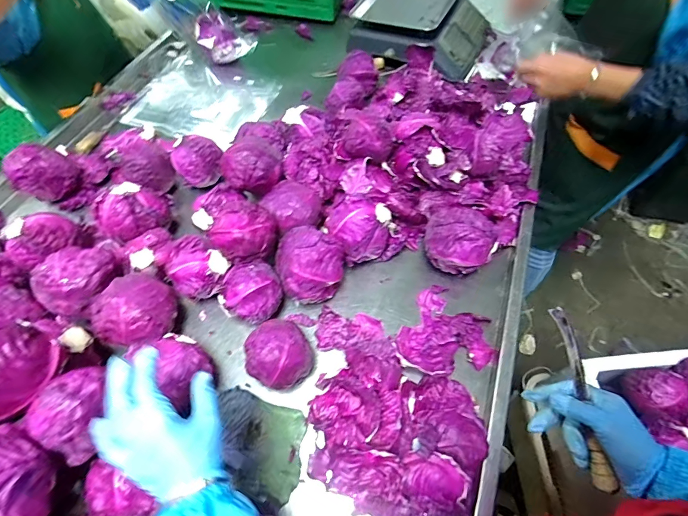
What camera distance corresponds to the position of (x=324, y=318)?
62.7cm

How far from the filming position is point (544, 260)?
3.711 ft

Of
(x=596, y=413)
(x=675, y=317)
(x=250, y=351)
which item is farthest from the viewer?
(x=675, y=317)

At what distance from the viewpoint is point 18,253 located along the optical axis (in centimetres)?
61.0

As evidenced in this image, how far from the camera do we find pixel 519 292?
59.4 cm

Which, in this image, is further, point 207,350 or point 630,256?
point 630,256

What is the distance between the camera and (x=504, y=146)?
728mm

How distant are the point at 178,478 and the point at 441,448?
0.351m

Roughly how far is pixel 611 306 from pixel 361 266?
125.1 centimetres

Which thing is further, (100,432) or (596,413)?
(596,413)

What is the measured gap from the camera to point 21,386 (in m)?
0.401

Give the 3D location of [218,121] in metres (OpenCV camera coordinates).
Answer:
(-0.324, -0.352, 0.928)

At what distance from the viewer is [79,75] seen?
97.6cm

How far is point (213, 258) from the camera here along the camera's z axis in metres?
0.597

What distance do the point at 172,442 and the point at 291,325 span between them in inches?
9.75

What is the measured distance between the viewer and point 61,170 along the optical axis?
74.3cm

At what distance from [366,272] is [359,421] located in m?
0.258

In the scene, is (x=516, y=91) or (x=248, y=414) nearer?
(x=248, y=414)

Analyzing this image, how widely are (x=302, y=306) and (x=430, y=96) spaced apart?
1.626 ft

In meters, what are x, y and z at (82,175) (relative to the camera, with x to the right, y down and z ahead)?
(-0.583, -0.184, 0.801)

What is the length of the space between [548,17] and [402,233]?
52.9cm

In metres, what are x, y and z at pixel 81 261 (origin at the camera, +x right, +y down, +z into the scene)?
(-0.421, 0.005, 0.577)

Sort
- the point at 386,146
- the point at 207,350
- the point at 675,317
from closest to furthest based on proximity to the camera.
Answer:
the point at 207,350 → the point at 386,146 → the point at 675,317
